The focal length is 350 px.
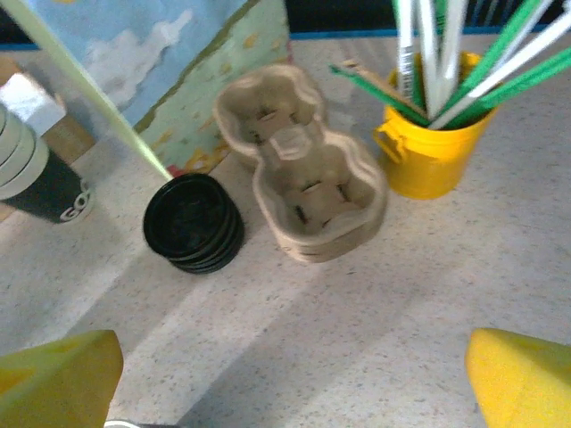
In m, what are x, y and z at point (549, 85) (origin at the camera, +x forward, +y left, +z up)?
(0.411, -0.312, 0.158)

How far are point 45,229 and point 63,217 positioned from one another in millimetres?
51

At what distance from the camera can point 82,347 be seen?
0.079m

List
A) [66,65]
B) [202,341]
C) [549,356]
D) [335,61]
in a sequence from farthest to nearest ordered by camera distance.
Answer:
[335,61], [202,341], [66,65], [549,356]

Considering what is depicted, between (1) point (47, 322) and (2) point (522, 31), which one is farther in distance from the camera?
(1) point (47, 322)

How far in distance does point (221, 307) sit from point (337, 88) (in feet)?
1.023

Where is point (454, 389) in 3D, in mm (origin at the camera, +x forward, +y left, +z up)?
(294, -143, -146)

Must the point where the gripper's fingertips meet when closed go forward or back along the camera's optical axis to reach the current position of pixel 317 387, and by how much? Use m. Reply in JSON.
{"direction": "forward", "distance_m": 0.219}

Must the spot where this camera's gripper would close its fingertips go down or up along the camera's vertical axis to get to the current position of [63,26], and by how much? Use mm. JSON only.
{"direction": "up", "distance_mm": 164}

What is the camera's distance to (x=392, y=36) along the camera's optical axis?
0.491 meters

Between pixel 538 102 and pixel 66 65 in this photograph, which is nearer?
pixel 66 65

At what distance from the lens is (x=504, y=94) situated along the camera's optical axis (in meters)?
0.266

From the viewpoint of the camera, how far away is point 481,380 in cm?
8.7

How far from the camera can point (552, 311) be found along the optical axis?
0.308 m

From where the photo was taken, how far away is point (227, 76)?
1.217 ft

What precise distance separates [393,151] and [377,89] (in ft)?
0.258

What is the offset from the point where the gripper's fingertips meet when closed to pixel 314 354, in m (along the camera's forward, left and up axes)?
(0.231, -0.024, -0.093)

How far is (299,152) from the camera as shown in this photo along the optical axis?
1.065 ft

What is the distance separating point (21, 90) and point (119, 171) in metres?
0.250

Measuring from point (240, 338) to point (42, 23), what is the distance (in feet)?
0.963

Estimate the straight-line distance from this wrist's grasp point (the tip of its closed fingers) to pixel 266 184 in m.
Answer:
0.233

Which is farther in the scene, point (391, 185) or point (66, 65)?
point (391, 185)

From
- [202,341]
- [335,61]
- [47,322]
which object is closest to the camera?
[202,341]

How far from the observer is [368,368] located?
312 mm

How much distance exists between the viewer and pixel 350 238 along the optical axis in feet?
0.973

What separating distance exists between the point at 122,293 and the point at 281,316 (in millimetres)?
179

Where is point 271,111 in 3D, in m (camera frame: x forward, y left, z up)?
(0.402, 0.017, 0.122)
